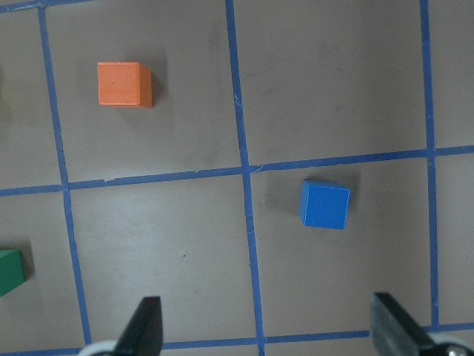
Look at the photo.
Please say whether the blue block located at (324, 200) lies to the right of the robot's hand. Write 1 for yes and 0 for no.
1
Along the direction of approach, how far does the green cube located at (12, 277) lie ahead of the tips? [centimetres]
28.9 cm
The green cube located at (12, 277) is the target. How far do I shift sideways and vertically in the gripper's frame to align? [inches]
12.5 in left and 4.3 in down
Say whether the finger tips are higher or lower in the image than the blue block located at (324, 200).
lower
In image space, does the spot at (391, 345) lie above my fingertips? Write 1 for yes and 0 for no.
0
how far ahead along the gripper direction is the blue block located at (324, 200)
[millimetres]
239 mm
